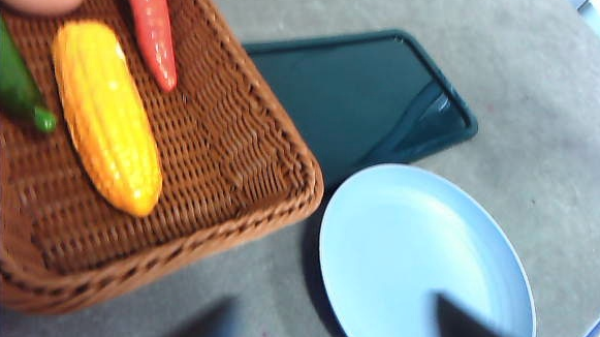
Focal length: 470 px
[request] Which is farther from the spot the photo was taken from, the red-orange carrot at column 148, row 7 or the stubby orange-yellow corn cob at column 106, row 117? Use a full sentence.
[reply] Between the red-orange carrot at column 148, row 7 and the stubby orange-yellow corn cob at column 106, row 117, the one lying at greater depth is the red-orange carrot.
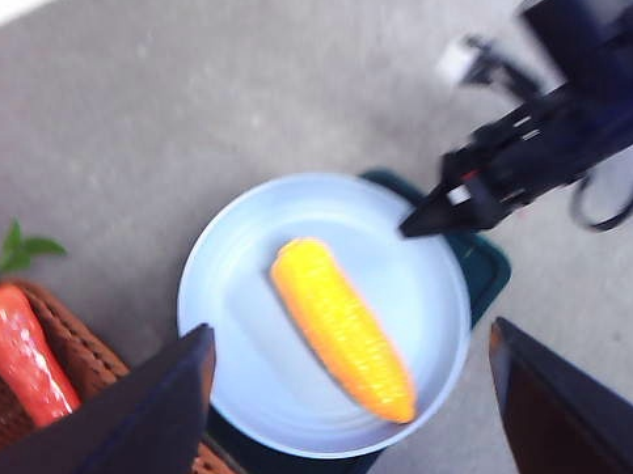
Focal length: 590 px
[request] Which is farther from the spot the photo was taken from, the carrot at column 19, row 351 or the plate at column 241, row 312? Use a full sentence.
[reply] Between the carrot at column 19, row 351 and the plate at column 241, row 312, the one lying at greater depth is the plate.
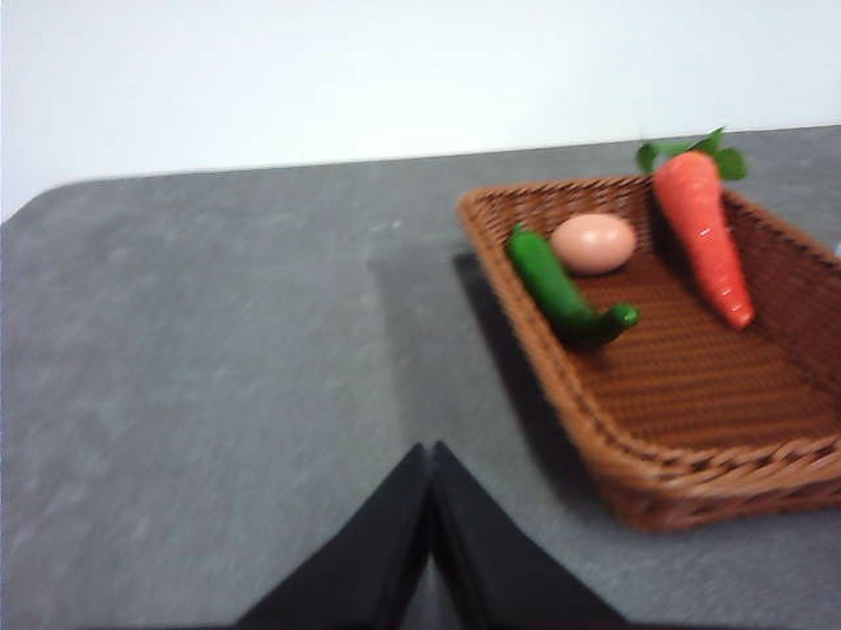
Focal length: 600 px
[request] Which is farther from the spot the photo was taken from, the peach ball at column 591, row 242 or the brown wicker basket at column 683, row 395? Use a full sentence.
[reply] Between the peach ball at column 591, row 242 and the brown wicker basket at column 683, row 395, the one lying at greater depth is the peach ball.
